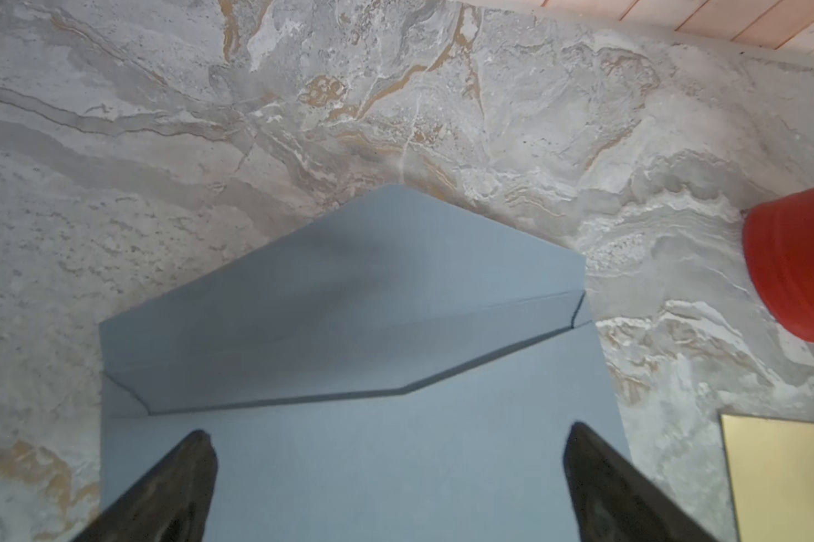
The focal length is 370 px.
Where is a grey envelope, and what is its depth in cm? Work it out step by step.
Position in the image: (383, 361)
Edges: (104, 373), (606, 369)
Size in pixels = √((606 − 104)² + (373 − 369)²) = 502 px
Actual size ≈ 21.9 cm
Distance from the camera = focal length × actual size ÷ size in pixels = 370 × 21.9 ÷ 502 = 16.1 cm
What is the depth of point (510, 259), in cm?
19.2
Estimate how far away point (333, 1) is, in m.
0.208
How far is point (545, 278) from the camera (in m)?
0.194
